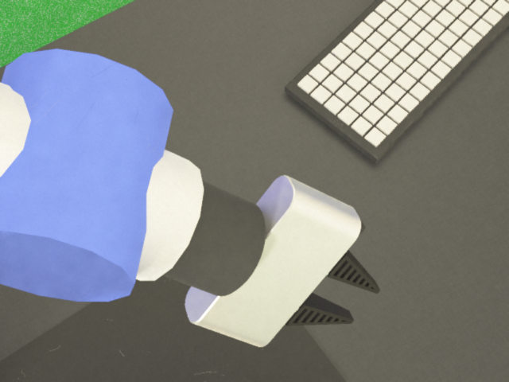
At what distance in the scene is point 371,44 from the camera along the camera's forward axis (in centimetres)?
112.3

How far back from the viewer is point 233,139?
108.4 centimetres

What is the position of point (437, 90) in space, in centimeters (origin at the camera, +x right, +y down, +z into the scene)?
(20.0, -11.0, 110.1)

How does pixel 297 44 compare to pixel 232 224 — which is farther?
pixel 297 44

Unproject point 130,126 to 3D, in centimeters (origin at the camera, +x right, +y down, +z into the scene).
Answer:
(-7.0, -3.6, 56.8)

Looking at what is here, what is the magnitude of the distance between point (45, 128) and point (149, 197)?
72 millimetres

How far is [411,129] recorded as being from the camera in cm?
109.6

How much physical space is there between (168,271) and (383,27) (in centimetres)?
59.4

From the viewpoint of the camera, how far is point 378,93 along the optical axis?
109.4 centimetres

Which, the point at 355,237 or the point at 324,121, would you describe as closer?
the point at 355,237

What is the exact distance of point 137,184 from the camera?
1.859 ft

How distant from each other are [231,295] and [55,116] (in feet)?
0.590

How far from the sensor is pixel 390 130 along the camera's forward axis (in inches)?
42.32

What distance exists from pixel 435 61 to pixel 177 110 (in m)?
0.289

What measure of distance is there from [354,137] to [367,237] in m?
0.110

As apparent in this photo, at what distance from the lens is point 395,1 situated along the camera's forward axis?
114.5 centimetres

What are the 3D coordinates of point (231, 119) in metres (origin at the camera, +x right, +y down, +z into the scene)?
(-0.025, -0.077, 1.094)

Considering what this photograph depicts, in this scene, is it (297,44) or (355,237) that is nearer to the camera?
(355,237)

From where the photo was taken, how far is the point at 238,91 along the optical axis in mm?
1110

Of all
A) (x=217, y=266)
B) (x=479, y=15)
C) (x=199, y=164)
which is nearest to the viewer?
(x=217, y=266)

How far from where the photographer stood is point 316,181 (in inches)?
41.97

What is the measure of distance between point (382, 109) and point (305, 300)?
0.433m

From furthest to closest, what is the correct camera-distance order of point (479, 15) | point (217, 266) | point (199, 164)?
point (479, 15), point (199, 164), point (217, 266)
